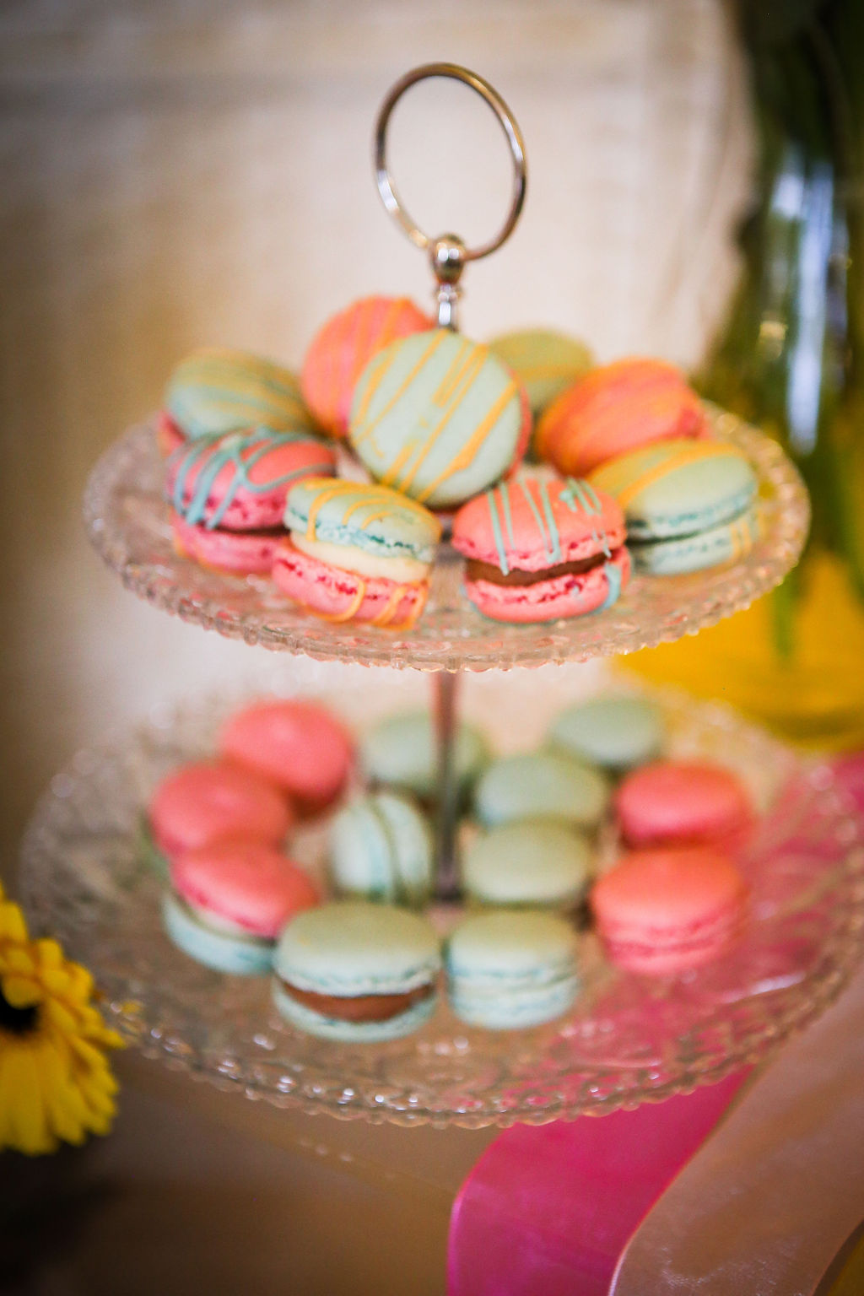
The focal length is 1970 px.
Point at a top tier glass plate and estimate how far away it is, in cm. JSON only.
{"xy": [447, 607], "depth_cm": 53.4}
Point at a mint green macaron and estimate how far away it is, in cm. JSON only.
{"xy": [356, 971], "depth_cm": 53.0}
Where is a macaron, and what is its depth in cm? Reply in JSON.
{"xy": [618, 415], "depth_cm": 55.0}
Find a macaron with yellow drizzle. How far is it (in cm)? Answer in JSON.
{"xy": [438, 418], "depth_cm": 51.5}
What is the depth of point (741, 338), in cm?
68.0
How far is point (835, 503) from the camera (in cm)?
68.1
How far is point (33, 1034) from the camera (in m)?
0.512
